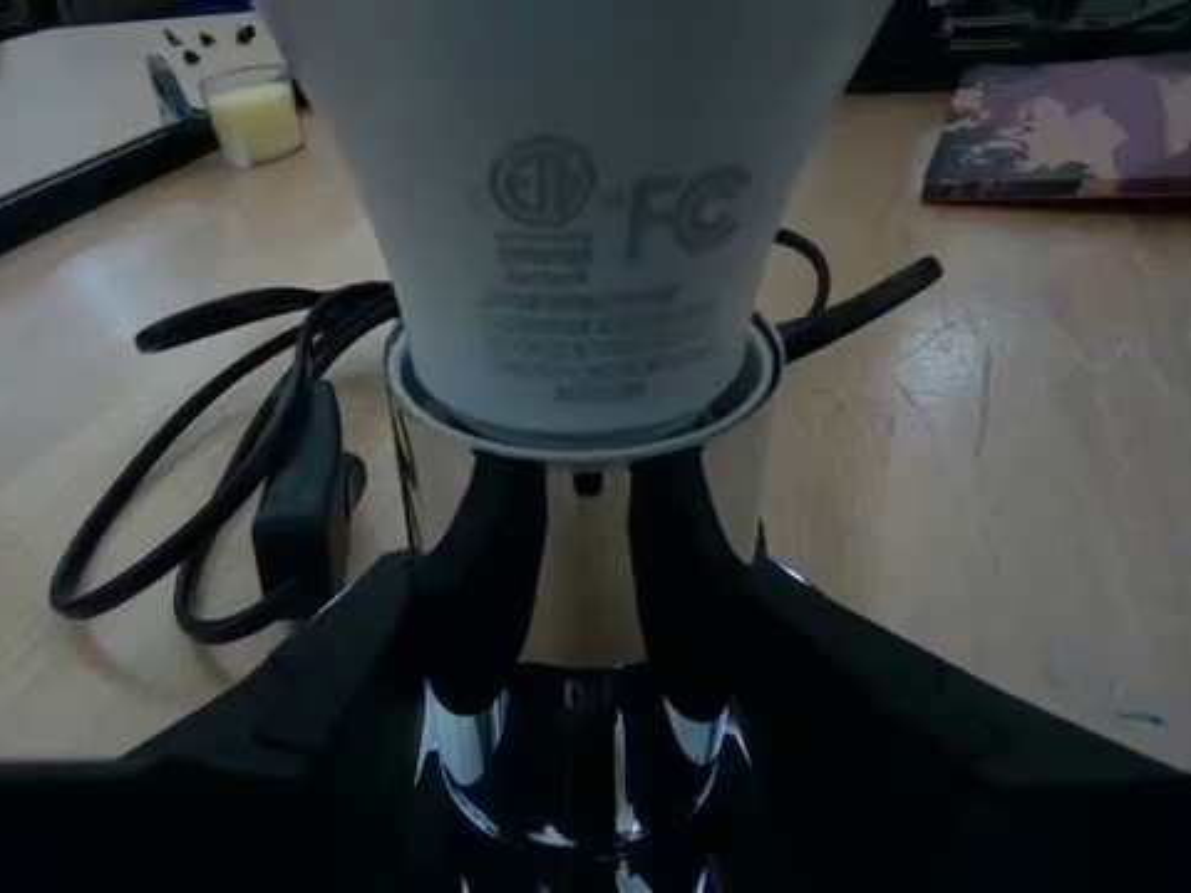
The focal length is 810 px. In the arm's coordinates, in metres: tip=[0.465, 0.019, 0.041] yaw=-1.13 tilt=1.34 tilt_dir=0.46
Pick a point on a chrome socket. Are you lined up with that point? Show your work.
Chrome socket: pixel (574, 584)
Going straight down, the gripper lands at: (579, 766)
Offset right in the picture ≈ 0.000 m
Offset up in the picture ≈ -0.020 m, ignoring height (the point only appears above the landing spot because of the viewpoint)
Picture right, in the arm's axes = (cos(yaw), sin(yaw)) = (cos(-1.13), sin(-1.13)) = (0.427, -0.904)
Picture up, in the arm's axes = (-sin(yaw), cos(yaw)) = (0.904, 0.427)
Move = offset right * picture right + offset up * picture up = 0.000 * (0.427, -0.904) + (-0.020) * (0.904, 0.427) = (-0.018, -0.009) m
Goal = tip + move = (0.465, 0.019) + (-0.018, -0.009) = (0.447, 0.010) m
Distance to move = sqrt((-0.018)^2 + (-0.009)^2) = 0.02012 m
Lined up (within 0.02 m)? 0.02012 >= 0.02, so no
